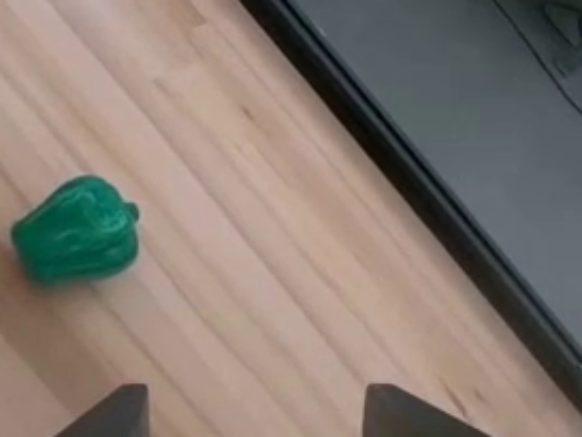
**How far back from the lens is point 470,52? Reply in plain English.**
Its depth is about 2447 millimeters.

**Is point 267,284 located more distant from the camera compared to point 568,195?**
No

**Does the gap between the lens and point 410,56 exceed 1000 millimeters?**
Yes

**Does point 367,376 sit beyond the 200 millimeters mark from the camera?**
Yes

